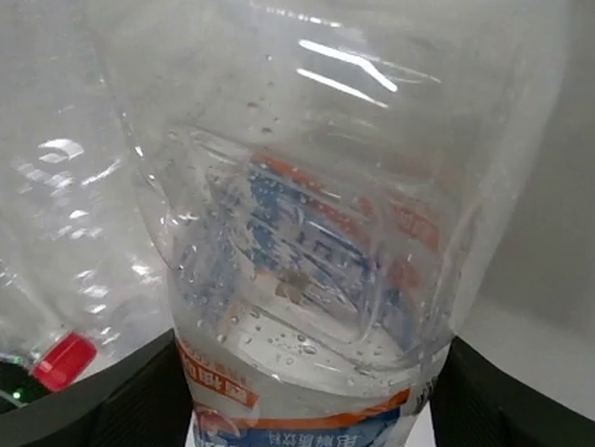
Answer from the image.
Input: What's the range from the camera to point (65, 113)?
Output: 226 millimeters
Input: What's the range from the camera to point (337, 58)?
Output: 148 millimeters
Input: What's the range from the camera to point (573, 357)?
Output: 166 millimeters
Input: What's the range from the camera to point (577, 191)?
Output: 134 millimeters
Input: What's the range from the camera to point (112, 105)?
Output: 208 millimeters
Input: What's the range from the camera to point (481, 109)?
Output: 136 millimeters
